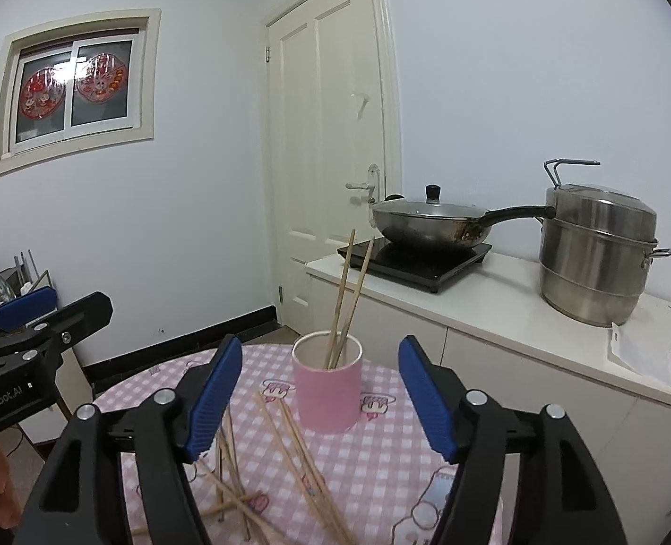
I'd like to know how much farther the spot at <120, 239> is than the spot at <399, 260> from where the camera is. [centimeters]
The spot at <120, 239> is 58.9 centimeters farther back.
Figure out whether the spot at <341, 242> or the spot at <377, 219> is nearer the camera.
The spot at <377, 219>, I think.
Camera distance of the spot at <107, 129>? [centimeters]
The camera is 106.8 centimeters from the spot at <107, 129>.
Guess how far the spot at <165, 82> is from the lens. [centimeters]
Looks like 113.9 centimeters.
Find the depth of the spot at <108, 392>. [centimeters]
It's 34.1 centimeters away.
